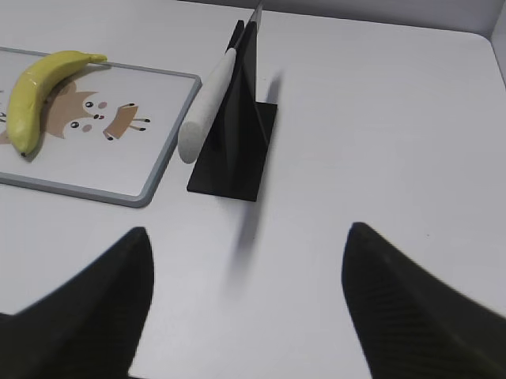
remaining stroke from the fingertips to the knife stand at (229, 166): 0.269 m.
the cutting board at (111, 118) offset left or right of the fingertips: 0.169 m to the left.
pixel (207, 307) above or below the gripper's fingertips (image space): Below.
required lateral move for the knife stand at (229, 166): Left.
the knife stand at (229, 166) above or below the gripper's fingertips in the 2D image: Above.
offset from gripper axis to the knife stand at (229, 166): 0.017 m to the left, 0.084 m down.
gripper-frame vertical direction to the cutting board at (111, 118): Down.
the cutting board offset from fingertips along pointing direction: 0.387 m.
